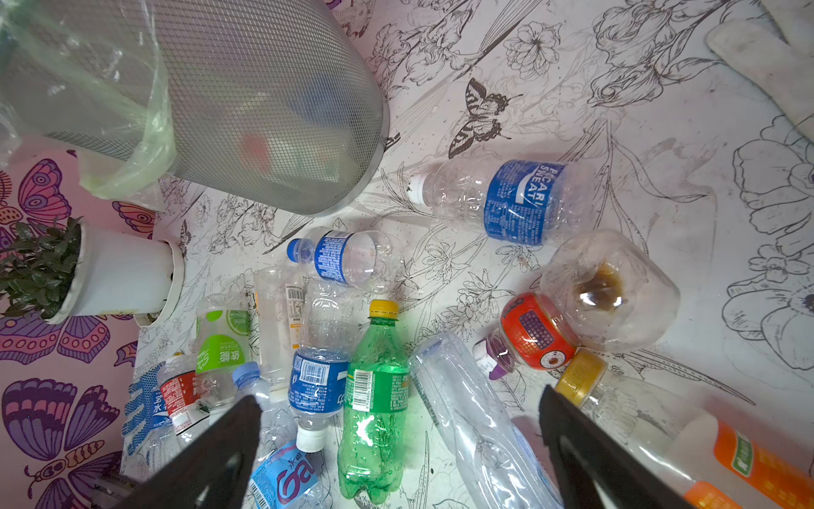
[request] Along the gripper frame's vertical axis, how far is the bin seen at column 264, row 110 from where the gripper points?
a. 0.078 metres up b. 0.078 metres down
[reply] a.
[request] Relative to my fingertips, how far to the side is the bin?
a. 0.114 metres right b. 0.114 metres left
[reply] b.
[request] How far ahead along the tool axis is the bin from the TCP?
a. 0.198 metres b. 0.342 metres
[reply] a.
